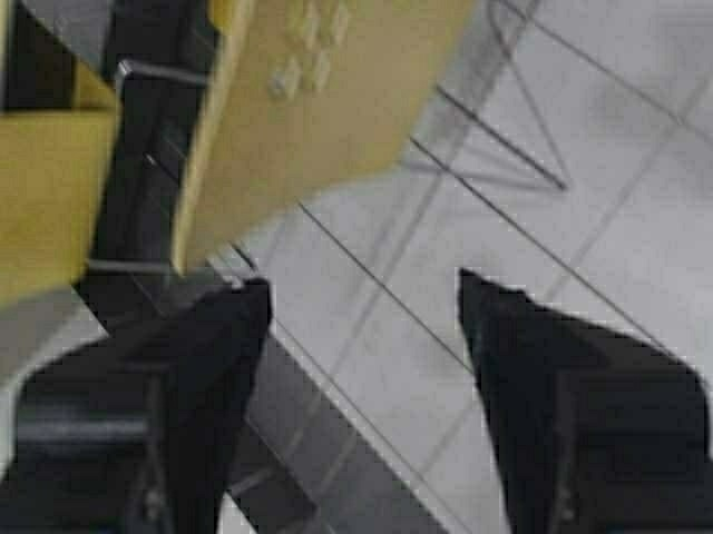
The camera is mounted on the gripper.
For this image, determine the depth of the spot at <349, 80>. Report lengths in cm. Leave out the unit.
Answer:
57.4
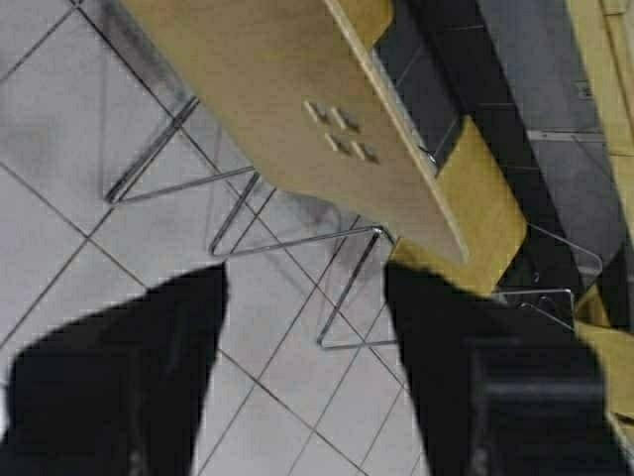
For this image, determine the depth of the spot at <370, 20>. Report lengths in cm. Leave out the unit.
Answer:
102.7
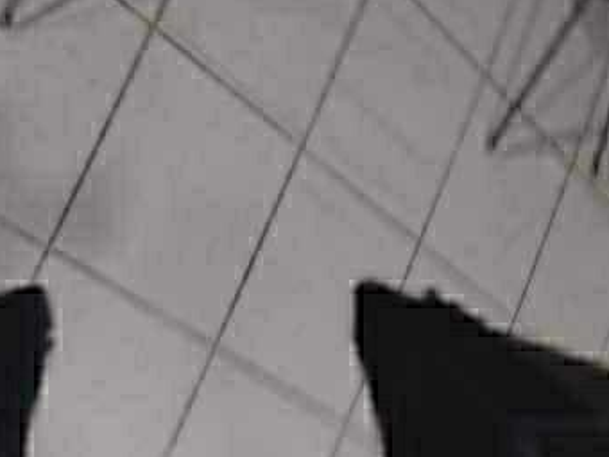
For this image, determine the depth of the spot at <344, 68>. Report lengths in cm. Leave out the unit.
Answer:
155.2
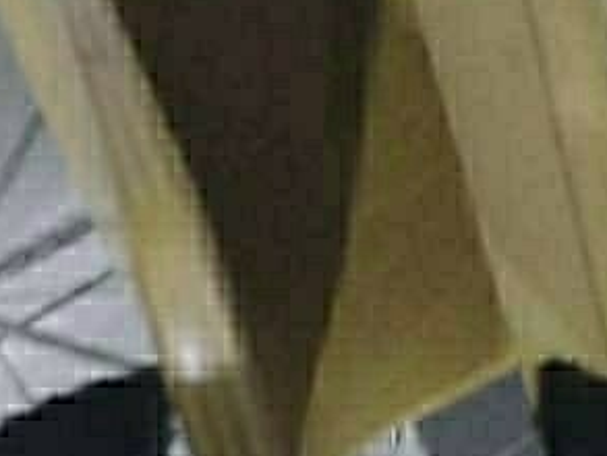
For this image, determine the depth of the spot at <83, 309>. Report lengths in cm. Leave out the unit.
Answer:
101.1
